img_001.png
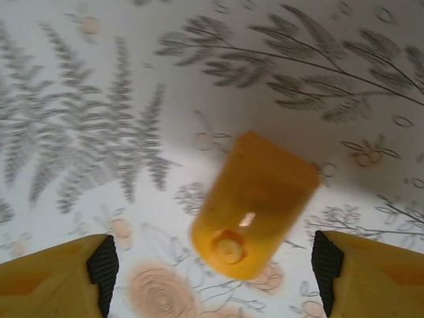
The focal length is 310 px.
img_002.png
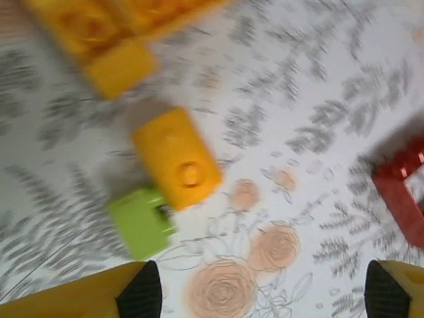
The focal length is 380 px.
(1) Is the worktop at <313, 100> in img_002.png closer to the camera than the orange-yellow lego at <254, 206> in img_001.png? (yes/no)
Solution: no
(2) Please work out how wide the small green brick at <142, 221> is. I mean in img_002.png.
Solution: 24 mm
